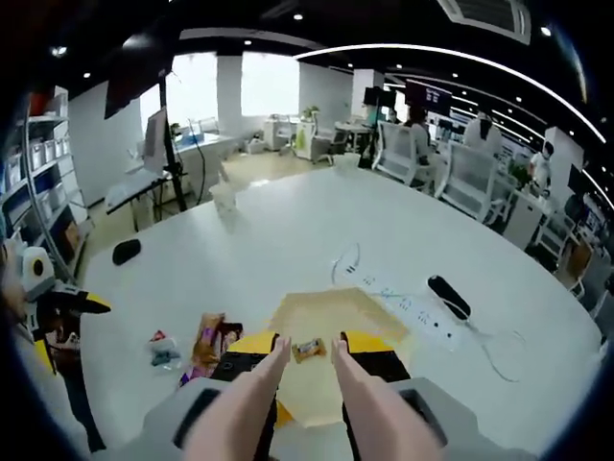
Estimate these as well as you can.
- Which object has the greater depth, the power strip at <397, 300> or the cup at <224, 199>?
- It would be the cup.
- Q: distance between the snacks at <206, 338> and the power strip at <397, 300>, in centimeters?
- Best guess: 32.0cm.
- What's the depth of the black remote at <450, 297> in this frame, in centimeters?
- About 31.4cm from the camera.
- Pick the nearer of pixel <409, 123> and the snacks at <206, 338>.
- The snacks at <206, 338>, it seems.
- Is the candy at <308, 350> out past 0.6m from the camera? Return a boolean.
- False
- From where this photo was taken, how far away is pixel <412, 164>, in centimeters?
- Around 155.1cm.
